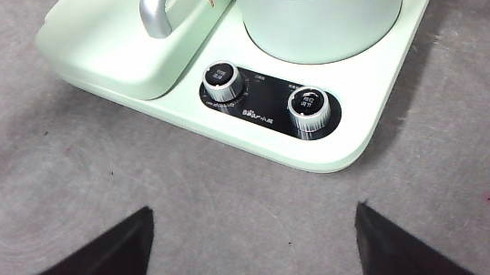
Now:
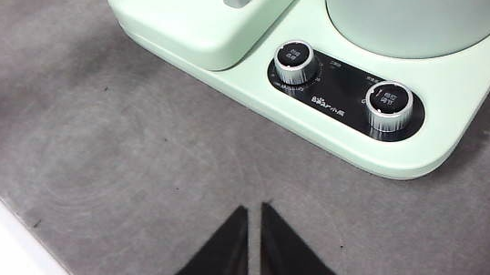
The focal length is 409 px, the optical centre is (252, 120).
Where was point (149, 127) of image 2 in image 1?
[95, 164]
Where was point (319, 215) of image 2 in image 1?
[266, 218]
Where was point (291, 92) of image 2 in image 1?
[224, 109]
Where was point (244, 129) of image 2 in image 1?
[187, 150]
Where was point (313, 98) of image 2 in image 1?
[244, 111]
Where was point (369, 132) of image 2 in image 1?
[297, 134]
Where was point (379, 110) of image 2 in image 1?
[301, 113]
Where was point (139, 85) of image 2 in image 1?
[79, 124]
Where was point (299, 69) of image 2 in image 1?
[226, 87]
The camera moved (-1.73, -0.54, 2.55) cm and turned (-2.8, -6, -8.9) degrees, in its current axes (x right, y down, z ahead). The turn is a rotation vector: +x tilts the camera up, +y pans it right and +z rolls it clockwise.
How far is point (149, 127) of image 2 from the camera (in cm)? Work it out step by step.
Match in image 1: (95, 164)
Lens distortion: small
With the camera's turn undone = (95, 164) rotated by (2.8, 6, 8.9) degrees = (139, 122)
Disparity in x = 139 - 149 = -10 px
Pixels from centre = 139 - 252 = -113 px
Depth = (focal length * move right - pixels from centre * move ahead) / disparity = (409 * (-1.73) - (-113) * 2.55) / (-10) = (-707.57 - (-288.15)) / (-10) = -419.42 / (-10) = 41.9 cm
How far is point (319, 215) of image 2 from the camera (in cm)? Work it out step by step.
Match in image 1: (266, 218)
Lens distortion: small
With the camera's turn undone = (266, 218) rotated by (2.8, 6, 8.9) degrees = (295, 202)
Disparity in x = 295 - 319 = -24 px
Pixels from centre = 295 - 252 = 43 px
Depth = (focal length * move right - pixels from centre * move ahead) / disparity = (409 * (-1.73) - 43 * 2.55) / (-24) = (-707.57 - 109.65) / (-24) = -817.22 / (-24) = 34.1 cm
